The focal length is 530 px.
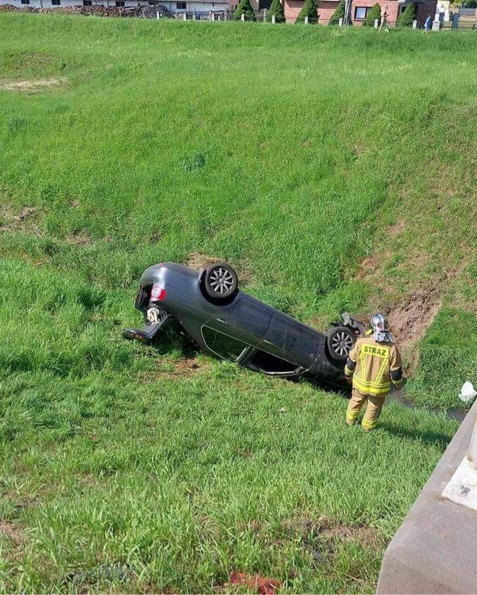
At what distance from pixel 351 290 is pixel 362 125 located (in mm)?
5749

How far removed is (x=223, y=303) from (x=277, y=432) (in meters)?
2.32

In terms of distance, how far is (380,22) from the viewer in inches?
1511

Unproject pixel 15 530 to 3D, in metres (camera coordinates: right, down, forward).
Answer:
(-1.50, 1.57, 3.59)

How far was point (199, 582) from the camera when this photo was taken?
2.93 metres

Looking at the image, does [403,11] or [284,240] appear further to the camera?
[403,11]

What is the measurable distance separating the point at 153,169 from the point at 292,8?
41258mm

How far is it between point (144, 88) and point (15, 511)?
661 inches

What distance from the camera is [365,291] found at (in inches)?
421

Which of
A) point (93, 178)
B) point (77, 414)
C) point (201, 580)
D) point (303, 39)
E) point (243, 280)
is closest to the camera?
point (201, 580)

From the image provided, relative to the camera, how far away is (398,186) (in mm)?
12688

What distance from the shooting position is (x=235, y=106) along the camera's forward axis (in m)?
15.6

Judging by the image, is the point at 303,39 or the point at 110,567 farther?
the point at 303,39

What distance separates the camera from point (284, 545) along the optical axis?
10.6 ft

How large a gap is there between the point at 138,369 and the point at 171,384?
0.61 m

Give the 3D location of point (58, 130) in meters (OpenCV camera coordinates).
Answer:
(-5.34, -4.94, 15.78)

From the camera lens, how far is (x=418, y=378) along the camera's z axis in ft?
29.7

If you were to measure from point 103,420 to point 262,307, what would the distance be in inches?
121

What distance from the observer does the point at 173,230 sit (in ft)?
39.7

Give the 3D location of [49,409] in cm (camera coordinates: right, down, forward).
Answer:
(-204, 120, 576)

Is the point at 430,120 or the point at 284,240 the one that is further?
the point at 430,120

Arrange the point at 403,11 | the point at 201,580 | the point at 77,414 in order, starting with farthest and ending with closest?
the point at 403,11 > the point at 77,414 > the point at 201,580

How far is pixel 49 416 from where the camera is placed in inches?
221
